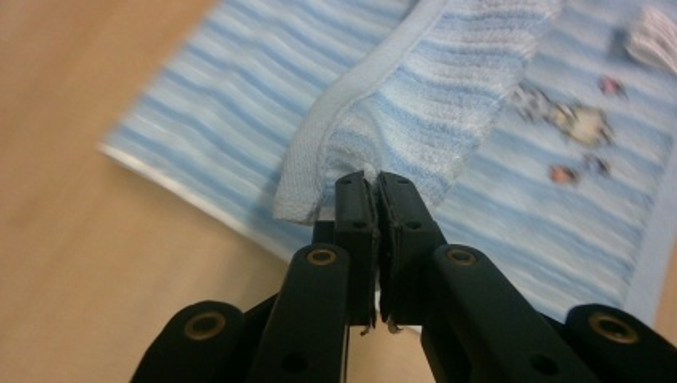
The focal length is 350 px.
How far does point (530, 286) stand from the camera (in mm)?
158

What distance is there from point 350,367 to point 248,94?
0.488 ft

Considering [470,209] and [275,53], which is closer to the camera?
[470,209]

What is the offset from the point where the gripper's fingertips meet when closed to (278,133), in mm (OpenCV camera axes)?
(-42, -39, 72)

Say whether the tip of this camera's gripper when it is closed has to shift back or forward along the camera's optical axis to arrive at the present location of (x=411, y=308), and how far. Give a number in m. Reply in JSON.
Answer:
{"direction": "back", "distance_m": 0.033}

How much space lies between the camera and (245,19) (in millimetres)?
208

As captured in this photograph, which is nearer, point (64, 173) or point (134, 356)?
point (134, 356)

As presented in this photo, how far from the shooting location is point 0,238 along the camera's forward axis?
0.576ft

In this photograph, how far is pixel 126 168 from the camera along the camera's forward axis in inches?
7.25

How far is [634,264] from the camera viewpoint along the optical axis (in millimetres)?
159

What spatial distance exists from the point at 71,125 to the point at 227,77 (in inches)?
3.60

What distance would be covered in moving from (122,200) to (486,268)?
0.18 m

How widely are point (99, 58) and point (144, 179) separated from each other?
8.7 cm

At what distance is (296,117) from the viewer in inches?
7.40

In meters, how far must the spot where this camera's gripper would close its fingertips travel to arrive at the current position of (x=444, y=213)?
0.07

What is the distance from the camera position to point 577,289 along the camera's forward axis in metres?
0.16

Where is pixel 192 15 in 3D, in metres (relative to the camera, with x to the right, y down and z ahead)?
(-0.090, -0.109, 0.211)

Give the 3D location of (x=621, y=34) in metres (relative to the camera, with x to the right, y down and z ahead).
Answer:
(0.161, -0.089, 0.195)

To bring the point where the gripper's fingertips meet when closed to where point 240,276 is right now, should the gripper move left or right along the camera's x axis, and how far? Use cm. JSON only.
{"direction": "left", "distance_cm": 5.6}

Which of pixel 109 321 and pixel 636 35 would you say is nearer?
pixel 109 321

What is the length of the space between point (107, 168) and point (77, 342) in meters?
0.09

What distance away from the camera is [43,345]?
6.28 inches

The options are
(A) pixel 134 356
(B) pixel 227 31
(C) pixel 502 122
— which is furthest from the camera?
(B) pixel 227 31

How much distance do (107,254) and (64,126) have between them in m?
0.08

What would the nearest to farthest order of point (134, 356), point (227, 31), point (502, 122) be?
1. point (134, 356)
2. point (502, 122)
3. point (227, 31)

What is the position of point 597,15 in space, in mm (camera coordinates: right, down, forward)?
(150, -103, 199)

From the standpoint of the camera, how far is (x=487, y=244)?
164 mm
